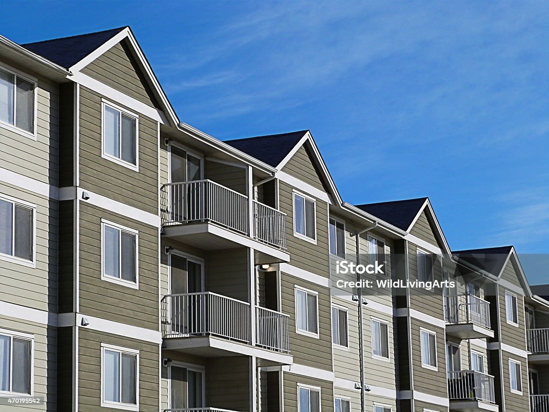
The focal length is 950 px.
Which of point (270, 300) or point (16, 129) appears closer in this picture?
point (16, 129)

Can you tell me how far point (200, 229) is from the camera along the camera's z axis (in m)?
26.3

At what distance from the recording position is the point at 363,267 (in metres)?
38.2

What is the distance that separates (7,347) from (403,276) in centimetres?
2301

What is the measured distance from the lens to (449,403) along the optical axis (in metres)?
42.4

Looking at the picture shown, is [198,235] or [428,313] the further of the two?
[428,313]

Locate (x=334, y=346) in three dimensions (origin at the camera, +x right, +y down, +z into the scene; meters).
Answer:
(2.21, 5.15, 34.84)

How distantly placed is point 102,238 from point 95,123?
112 inches

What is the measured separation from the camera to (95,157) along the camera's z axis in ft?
76.4

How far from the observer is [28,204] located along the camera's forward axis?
70.5 ft

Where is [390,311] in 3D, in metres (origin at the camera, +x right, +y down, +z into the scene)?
(4.83, 4.41, 39.66)

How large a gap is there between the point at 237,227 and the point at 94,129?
6.39 metres

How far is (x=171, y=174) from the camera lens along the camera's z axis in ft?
90.7

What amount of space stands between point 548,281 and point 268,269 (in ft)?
116

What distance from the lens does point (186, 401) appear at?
2705cm

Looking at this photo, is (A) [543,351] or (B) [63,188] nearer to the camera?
(B) [63,188]

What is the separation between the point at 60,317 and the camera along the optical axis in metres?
21.8

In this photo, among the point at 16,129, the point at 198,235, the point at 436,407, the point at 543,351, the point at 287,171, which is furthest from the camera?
the point at 543,351

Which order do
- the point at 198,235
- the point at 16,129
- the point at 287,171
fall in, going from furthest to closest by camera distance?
the point at 287,171 → the point at 198,235 → the point at 16,129

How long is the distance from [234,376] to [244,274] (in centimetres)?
300

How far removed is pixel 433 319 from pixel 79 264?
2351 cm

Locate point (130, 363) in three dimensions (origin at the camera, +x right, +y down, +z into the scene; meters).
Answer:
(-3.57, 3.91, 23.66)

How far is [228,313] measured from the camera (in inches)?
1057
